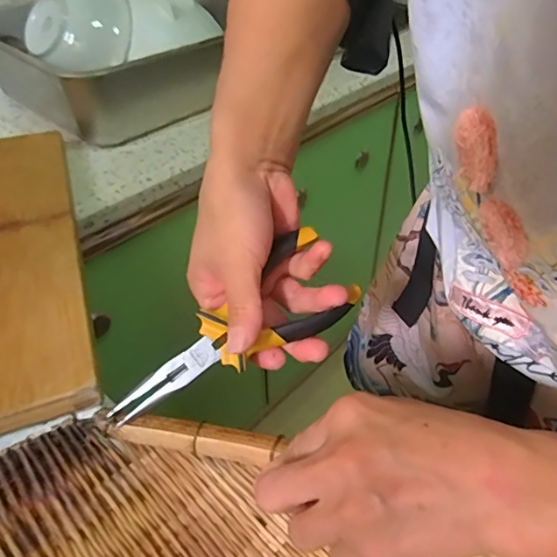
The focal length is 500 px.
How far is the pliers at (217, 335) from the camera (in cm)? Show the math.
Edges: (104, 427), (313, 228)
True size across the view ~ 17.4 cm
Size in pixels = sqrt((313 - 104)**2 + (427 - 228)**2) = 289 px
Depth = focal length * true size / size in pixels = 500 * 17.4 / 289 = 30.1 cm
